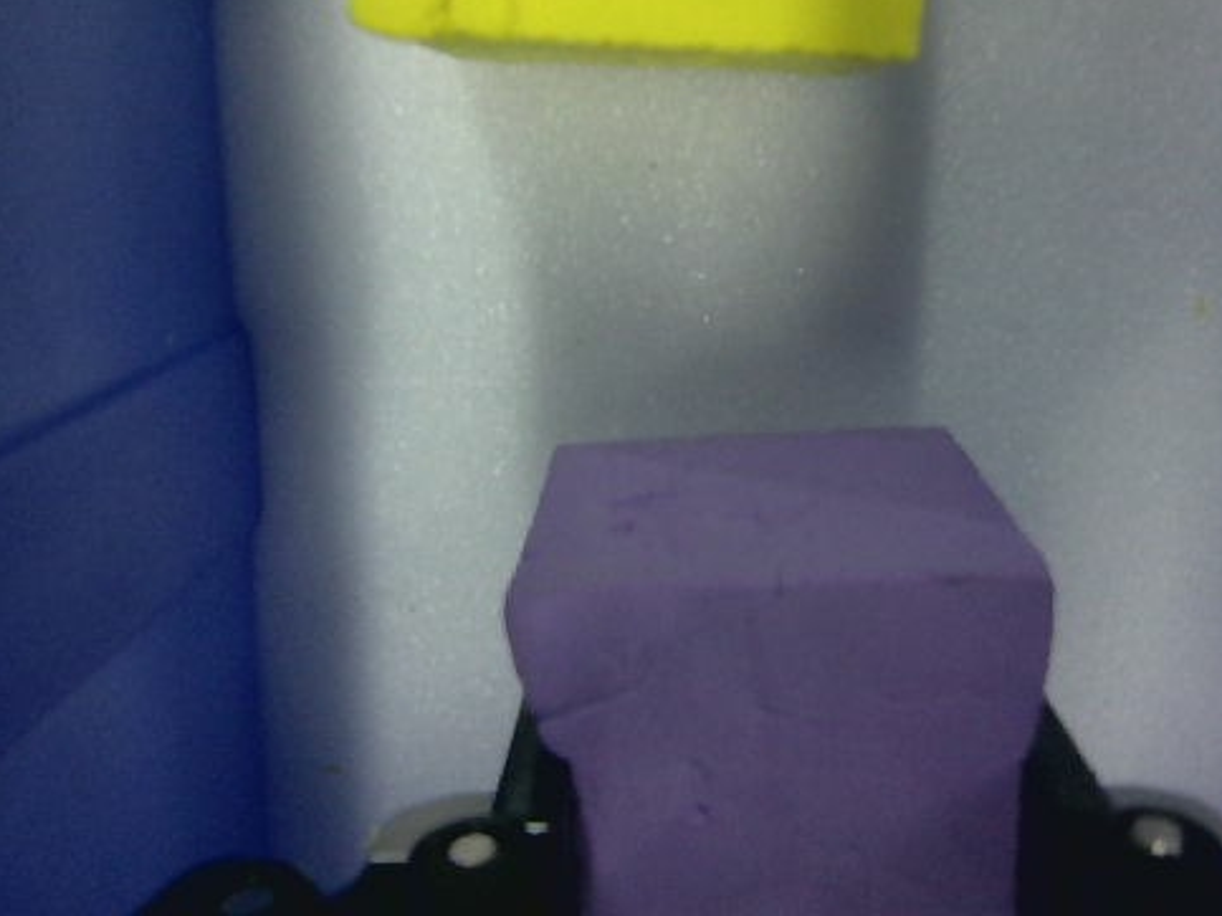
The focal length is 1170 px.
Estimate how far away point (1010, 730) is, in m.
0.125
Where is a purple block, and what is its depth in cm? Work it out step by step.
Position in the image: (783, 636)
Endpoints: (522, 673), (1043, 673)
Span in the image = 1043 - 522 = 521 px
Real span: about 5.6 cm
Distance = focal length * real span / span in the image = 1170 * 5.6 / 521 = 12.6 cm
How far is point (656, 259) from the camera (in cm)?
18.7
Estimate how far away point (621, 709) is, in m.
0.127
